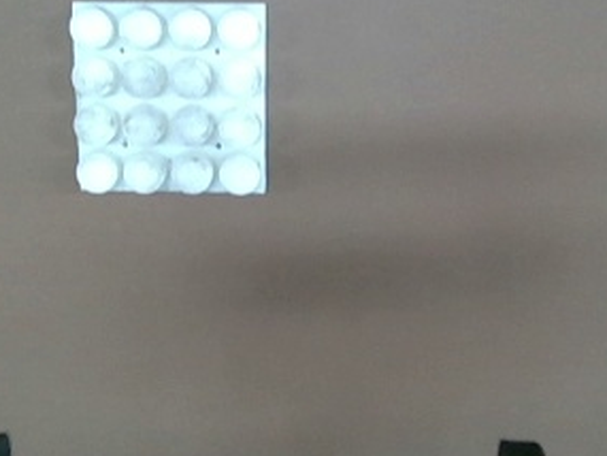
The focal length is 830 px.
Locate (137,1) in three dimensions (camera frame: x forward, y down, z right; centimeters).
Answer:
(53.7, -15.1, -11.0)

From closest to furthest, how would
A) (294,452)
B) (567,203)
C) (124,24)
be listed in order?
(124,24)
(567,203)
(294,452)

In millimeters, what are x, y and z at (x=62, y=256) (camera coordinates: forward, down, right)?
(590, 19, -170)

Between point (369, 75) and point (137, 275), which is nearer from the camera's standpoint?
point (369, 75)

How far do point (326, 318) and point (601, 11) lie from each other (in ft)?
0.920

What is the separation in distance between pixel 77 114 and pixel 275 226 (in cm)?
15.4

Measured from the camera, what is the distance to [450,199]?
0.566 metres

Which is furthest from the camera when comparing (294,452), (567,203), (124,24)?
(294,452)

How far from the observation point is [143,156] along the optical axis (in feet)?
1.825

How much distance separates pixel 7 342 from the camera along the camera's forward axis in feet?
2.000

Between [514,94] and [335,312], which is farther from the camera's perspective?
[335,312]

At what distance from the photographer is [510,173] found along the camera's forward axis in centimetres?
55.9

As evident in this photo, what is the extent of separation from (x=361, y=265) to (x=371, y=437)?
5.24 inches

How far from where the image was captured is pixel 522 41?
53.4cm

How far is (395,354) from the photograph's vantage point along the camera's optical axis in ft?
1.969

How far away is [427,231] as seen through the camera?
1.881ft

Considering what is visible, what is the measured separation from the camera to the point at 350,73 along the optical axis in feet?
1.788

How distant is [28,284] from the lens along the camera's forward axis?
59.6cm

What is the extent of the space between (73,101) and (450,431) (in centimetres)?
35.8

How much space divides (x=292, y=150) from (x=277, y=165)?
15 mm

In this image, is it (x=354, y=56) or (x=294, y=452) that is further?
(x=294, y=452)

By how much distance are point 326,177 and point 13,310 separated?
246 mm

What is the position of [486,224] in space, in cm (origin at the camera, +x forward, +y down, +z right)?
(57.0, -0.3, 12.7)
